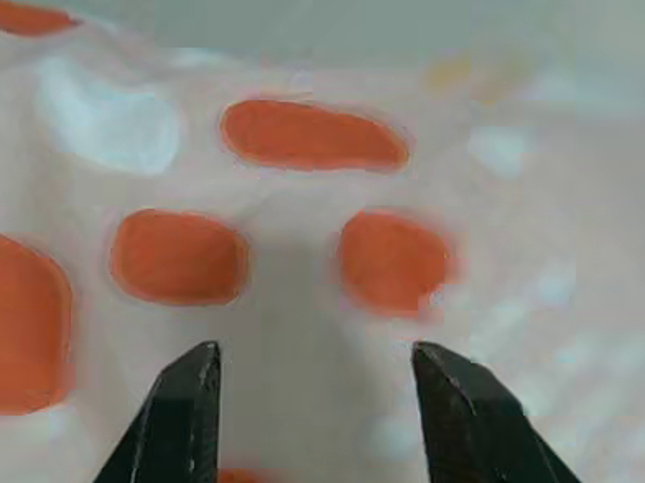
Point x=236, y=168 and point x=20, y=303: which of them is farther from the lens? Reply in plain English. Point x=236, y=168, by depth.
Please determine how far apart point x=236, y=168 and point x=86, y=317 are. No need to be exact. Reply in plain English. roughly 56mm
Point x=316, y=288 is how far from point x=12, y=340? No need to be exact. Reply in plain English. It's about 67mm.
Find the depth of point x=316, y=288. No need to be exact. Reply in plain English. It's 151mm away.
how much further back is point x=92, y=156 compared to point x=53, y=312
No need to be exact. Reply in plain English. Point x=92, y=156 is farther by 24mm.
